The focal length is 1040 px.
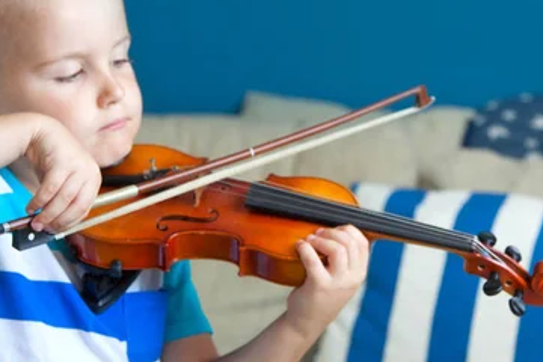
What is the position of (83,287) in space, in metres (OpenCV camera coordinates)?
(-0.18, 0.10, 1.01)

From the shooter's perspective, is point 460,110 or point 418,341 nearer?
point 418,341

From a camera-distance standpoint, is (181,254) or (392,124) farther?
(392,124)

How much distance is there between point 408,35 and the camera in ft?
7.79

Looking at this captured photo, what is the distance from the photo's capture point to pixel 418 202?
1.80 meters

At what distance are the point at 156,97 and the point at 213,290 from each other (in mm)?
818

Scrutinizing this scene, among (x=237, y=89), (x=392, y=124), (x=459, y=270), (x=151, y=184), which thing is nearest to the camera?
(x=151, y=184)

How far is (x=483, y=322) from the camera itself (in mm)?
1673

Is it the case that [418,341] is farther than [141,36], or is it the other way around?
[141,36]

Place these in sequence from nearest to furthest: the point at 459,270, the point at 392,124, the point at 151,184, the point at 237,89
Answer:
the point at 151,184
the point at 459,270
the point at 392,124
the point at 237,89

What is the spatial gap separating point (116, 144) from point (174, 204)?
0.14m

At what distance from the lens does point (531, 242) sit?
168 centimetres

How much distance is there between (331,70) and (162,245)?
4.83ft

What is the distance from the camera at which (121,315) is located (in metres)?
1.02

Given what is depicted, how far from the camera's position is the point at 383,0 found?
2.37m

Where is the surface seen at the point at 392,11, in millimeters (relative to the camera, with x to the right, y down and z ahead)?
(278, -388, 2369)

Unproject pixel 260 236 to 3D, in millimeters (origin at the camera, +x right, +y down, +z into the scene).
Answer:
(-11, 56, 1052)

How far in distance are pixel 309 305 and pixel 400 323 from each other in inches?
30.8

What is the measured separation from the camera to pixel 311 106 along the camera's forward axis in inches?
91.9

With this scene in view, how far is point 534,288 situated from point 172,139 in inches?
49.2

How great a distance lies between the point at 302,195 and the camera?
3.59 feet

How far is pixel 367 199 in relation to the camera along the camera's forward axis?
184 centimetres

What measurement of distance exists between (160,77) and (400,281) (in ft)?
3.54
